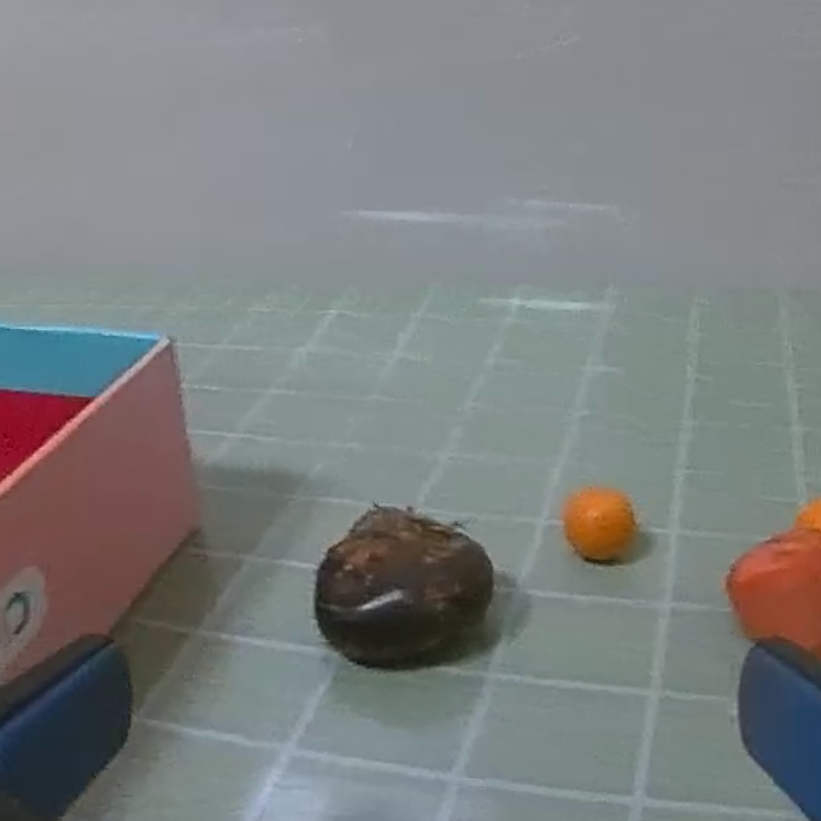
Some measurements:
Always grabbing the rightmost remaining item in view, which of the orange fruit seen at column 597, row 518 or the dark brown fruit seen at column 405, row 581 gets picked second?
the dark brown fruit

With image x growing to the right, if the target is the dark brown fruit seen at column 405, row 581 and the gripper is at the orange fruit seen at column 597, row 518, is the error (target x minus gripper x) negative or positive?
negative

